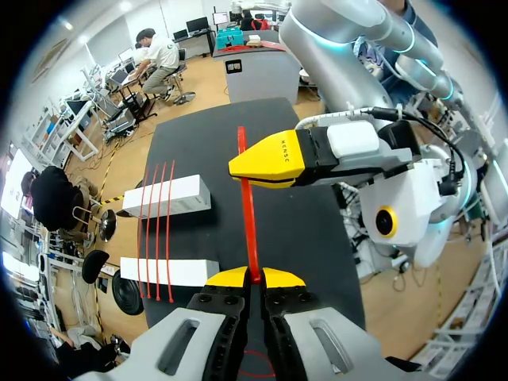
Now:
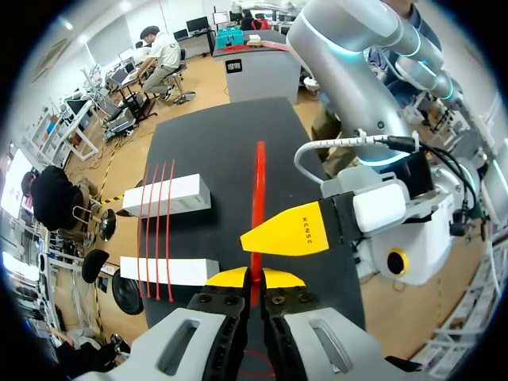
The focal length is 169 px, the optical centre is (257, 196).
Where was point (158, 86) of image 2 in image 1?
[158, 87]
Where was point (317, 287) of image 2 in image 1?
[317, 287]
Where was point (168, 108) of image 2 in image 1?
[168, 108]
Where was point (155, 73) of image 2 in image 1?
[155, 74]
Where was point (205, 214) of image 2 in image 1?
[205, 215]
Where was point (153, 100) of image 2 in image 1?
[153, 100]
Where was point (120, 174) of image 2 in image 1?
[120, 174]
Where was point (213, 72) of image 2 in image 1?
[213, 72]
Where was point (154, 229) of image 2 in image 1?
[154, 230]
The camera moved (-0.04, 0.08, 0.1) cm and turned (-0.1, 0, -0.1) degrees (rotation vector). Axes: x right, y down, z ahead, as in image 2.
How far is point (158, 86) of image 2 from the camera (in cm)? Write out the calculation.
Same point in image 1: (158, 87)
Lens distortion: too large to triangulate
Estimated depth ≈ 156.8 cm
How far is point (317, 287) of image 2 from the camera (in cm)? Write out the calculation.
Same point in image 1: (317, 287)
Lens distortion: too large to triangulate
Estimated depth ≈ 40.0 cm
